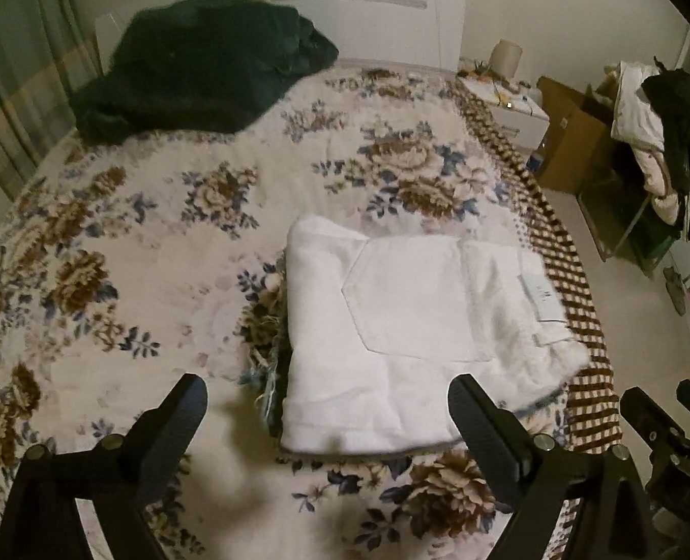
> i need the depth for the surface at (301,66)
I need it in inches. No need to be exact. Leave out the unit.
37
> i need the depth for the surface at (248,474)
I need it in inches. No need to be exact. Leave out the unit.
14
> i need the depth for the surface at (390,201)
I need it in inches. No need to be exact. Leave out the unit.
25
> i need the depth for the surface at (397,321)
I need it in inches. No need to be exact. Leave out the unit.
10
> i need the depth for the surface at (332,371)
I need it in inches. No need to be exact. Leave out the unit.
9
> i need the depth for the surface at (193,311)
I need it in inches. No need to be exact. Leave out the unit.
18
